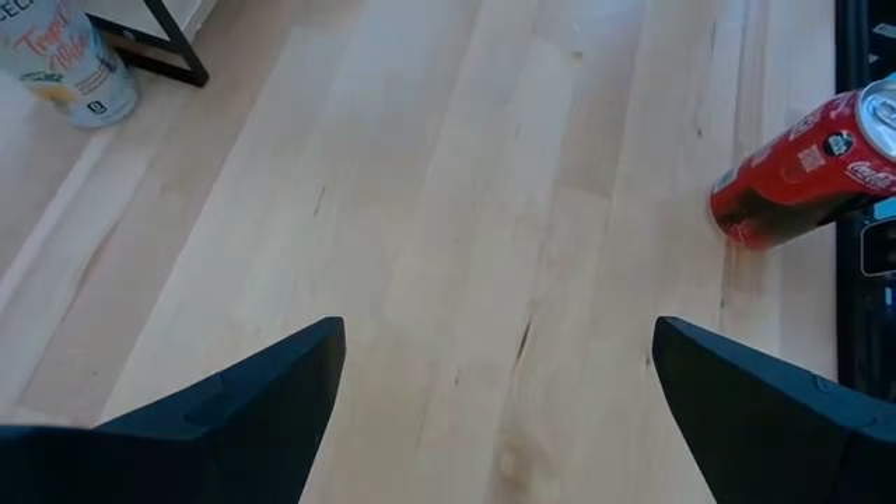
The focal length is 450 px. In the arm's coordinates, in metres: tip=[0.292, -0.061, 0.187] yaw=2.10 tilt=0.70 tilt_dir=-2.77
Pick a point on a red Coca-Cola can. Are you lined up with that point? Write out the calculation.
Red Coca-Cola can: at (819, 172)
Where the gripper would land if lowered straight down: (429, 387)
Error right in the image ~ 0.216 m
Error up in the image ~ 0.114 m
Image right, in the arm's axes = (cos(yaw), sin(yaw)) = (cos(2.10), sin(2.10)) = (-0.505, 0.863)
Image up, in the arm's axes = (-sin(yaw), cos(yaw)) = (-0.863, -0.505)
Move = error right * image right + error up * image up = 0.216 * (-0.505, 0.863) + 0.114 * (-0.863, -0.505) = (-0.207, 0.129) m
Target = tip + move = (0.292, -0.061) + (-0.207, 0.129) = (0.085, 0.068) m
Length of the move = sqrt((-0.207)**2 + 0.129**2) = 0.244 m
Lined up (within 0.02 m)? 0.244 >= 0.02, so no
